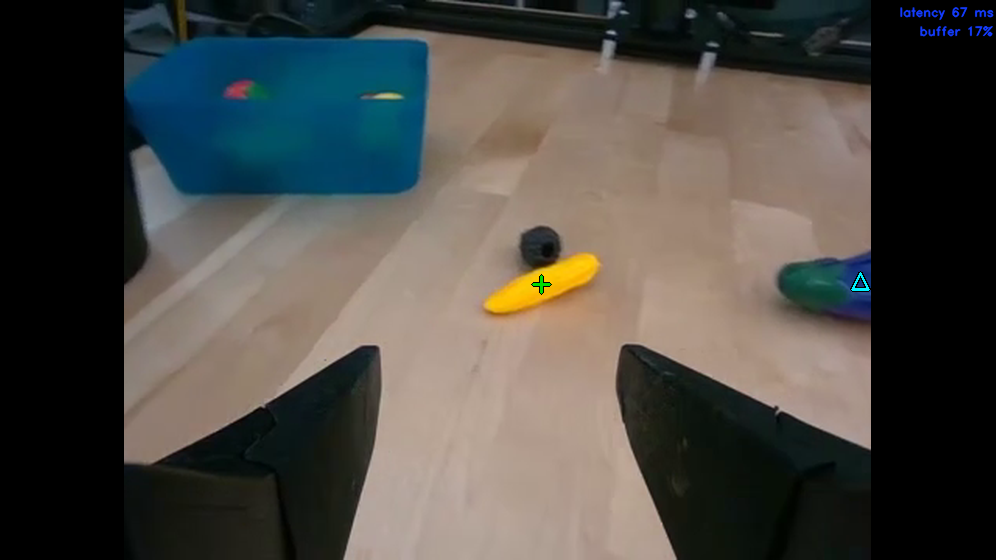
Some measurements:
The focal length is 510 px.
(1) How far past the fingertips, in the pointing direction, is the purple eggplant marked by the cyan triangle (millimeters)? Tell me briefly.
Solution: Estimated 124 millimeters.
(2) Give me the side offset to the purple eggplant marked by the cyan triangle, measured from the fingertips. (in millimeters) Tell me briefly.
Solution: Maybe 185 millimeters right.
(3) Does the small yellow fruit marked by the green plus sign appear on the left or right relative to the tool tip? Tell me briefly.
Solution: Right.
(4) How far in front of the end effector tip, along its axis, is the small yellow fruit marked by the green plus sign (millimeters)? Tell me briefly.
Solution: About 139 millimeters, forward only.
